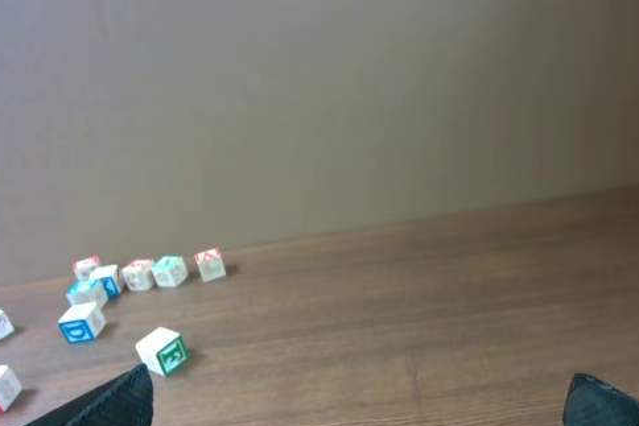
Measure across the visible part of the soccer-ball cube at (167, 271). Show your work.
True size ≈ 4.0 cm
Endpoints: (153, 271), (186, 271)
Apparent size = 186 − 153 = 33 px
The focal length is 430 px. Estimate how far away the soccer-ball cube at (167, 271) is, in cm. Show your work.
Distance from the camera = focal length × true size ÷ apparent size = 430 × 4.0 ÷ 33 = 52.1 cm
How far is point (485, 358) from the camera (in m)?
0.37
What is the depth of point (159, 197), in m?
0.60
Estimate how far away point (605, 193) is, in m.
0.65
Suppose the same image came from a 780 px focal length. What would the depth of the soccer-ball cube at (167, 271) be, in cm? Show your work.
Distance from the camera = focal length × true size ÷ apparent size = 780 × 4.0 ÷ 33 = 94.5 cm
